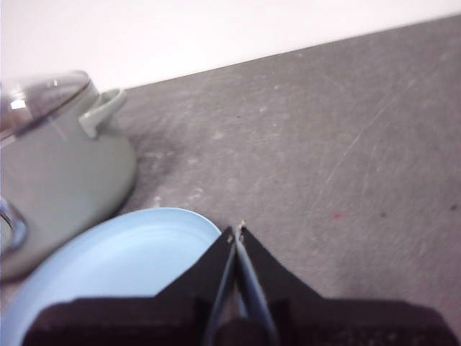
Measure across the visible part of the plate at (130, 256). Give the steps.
Actual size ≈ 18.6 cm
Edge pixels: (11, 303), (214, 226)
Apparent size = √((214 - 11)² + (303 - 226)²) = 217 px
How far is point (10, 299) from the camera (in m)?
0.316
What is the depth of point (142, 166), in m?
0.470
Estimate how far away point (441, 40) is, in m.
0.532
